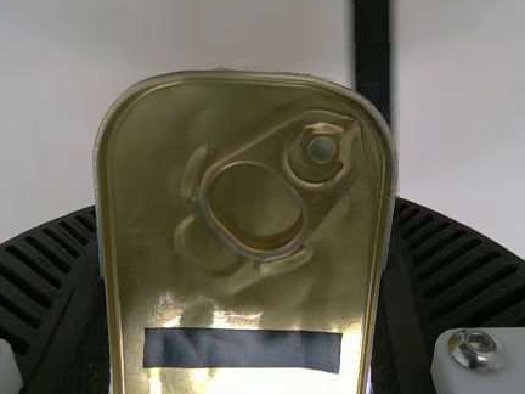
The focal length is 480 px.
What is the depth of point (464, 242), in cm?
9.5
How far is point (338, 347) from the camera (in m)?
0.09
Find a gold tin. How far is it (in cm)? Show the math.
Location: (247, 185)
Edge pixels: (103, 270), (380, 270)
Apparent span = 380 - 103 = 277 px
Physical span ≈ 5.2 cm
Distance = focal length · physical span / apparent span = 480 · 5.2 / 277 = 9.0 cm
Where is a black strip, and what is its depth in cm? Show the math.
Location: (170, 348)
Edge pixels: (145, 346), (339, 352)
Apparent span = √((339 - 145)² + (352 - 346)²) = 194 px
Physical span ≈ 3.8 cm
Distance = focal length · physical span / apparent span = 480 · 3.8 / 194 = 9.4 cm
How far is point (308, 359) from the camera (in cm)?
9.3
